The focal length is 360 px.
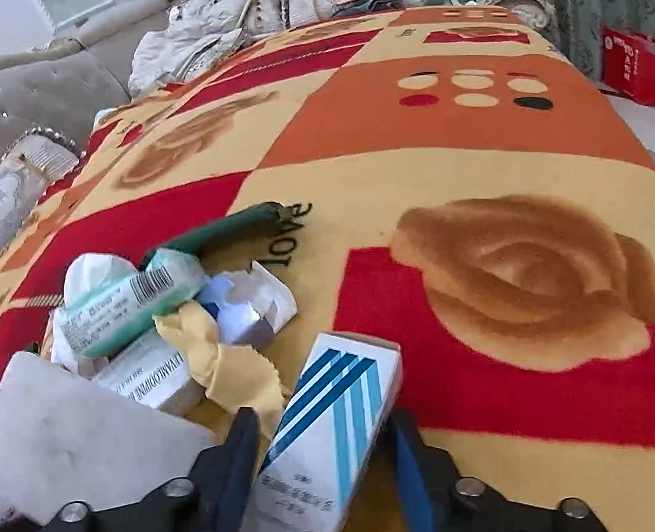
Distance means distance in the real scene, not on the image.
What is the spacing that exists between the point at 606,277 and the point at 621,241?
1.23 inches

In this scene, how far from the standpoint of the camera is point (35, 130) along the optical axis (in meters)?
0.90

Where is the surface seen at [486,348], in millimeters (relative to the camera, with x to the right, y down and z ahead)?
(62, 30, 129)

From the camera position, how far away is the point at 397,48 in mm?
455

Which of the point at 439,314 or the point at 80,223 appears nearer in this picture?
the point at 439,314

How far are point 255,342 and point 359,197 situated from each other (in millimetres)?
110

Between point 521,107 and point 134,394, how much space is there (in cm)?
33.2

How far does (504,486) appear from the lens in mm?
92

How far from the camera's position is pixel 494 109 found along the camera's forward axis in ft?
0.84

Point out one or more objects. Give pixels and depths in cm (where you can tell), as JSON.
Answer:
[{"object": "blue-striped white box", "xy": [331, 439], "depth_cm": 9.5}, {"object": "red bag", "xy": [635, 67]}, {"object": "white foam block", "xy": [77, 439], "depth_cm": 9.2}]

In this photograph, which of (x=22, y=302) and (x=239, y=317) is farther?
(x=22, y=302)

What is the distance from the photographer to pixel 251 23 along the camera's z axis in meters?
1.44

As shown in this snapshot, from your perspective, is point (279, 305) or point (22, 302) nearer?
point (279, 305)

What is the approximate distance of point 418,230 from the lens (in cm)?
18.3

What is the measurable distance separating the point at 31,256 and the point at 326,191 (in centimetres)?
58.3

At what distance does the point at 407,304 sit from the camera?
154 mm

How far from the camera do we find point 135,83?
1.29m

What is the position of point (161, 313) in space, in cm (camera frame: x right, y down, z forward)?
(-7.4, 1.9, 15.1)
